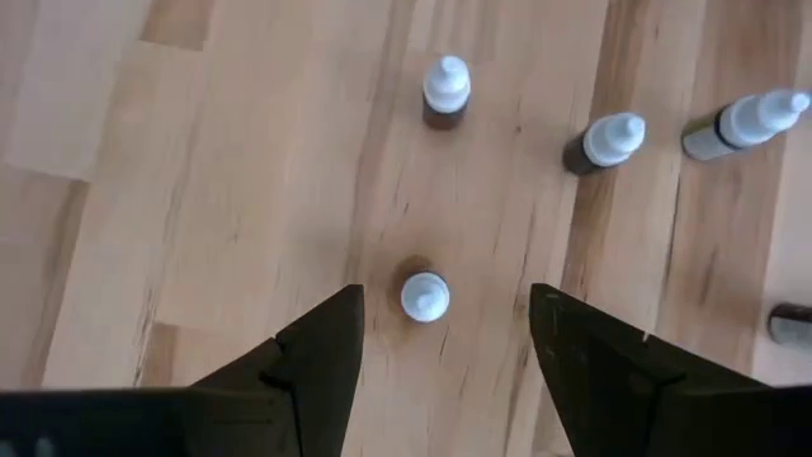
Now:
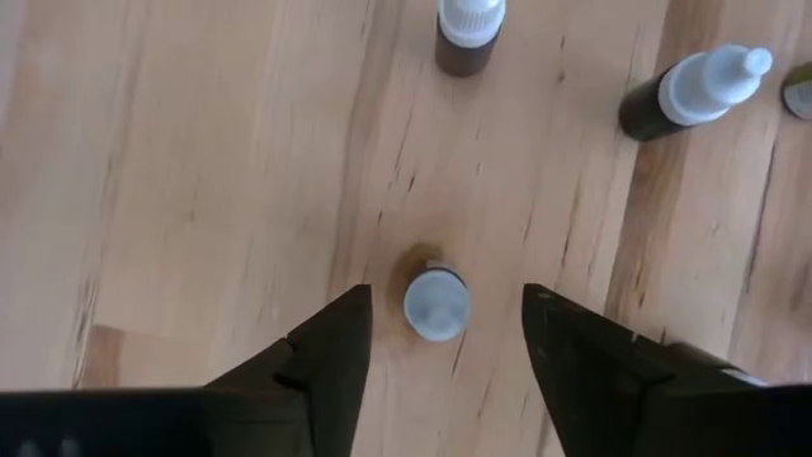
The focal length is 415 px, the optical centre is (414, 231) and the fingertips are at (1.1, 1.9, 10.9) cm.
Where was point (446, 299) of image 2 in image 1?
[433, 296]
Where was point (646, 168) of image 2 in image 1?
[584, 196]
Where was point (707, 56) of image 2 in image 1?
[609, 120]
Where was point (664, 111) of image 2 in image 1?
[588, 156]
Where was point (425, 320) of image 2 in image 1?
[418, 314]
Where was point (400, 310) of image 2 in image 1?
[398, 306]
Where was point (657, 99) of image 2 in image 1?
[583, 147]
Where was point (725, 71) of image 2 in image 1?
[617, 131]
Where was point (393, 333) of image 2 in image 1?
[392, 326]
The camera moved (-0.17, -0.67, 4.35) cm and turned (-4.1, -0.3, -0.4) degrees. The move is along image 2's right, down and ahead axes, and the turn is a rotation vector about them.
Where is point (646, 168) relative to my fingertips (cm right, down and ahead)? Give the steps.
Same point in image 1: (584, 196)
Lens distortion: small
Corrected for the turn = (584, 196) rotated by (4.1, 0.3, 0.4) degrees = (588, 167)
Shift in x = 588 - 646 = -58 px
Pixels from centre = 588 - 414 = 174 px
Depth = (focal length * move right - pixels from centre * move ahead) / shift = (415 * (-0.17) - 174 * 4.35) / (-58) = (-70.55 - 756.9) / (-58) = -827.45 / (-58) = 14.3 cm
Right of the camera = (x - centre x) * depth / focal length = (646 - 414) * 14.3 / 415 = 8.0 cm
Down from the camera = (y - centre y) * depth / focal length = (168 - 231) * 14.3 / 415 = -2.2 cm
From the fingertips = (right, down, depth) - fingertips = (8.0, -2.2, 14.3) - (1.1, 1.9, 10.9) = (6.9, -4.1, 3.4) cm
Is that point where the fingertips would close? no
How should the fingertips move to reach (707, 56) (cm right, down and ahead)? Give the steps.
Same point in image 1: (609, 120)
Lens distortion: small
Corrected for the turn = (609, 120) rotated by (4.1, 0.3, 0.4) degrees = (617, 89)
Shift in x = 617 - 707 = -90 px
Pixels from centre = 617 - 414 = 203 px
Depth = (focal length * move right - pixels from centre * move ahead) / shift = (415 * (-0.17) - 203 * 4.35) / (-90) = (-70.55 - 883.05) / (-90) = -953.6 / (-90) = 10.6 cm
Right of the camera = (x - centre x) * depth / focal length = (707 - 414) * 10.6 / 415 = 7.5 cm
Down from the camera = (y - centre y) * depth / focal length = (56 - 231) * 10.6 / 415 = -4.5 cm
From the fingertips = (right, down, depth) - fingertips = (7.5, -4.5, 10.6) - (1.1, 1.9, 10.9) = (6.4, -6.4, -0.3) cm
Is that point where the fingertips would close? no
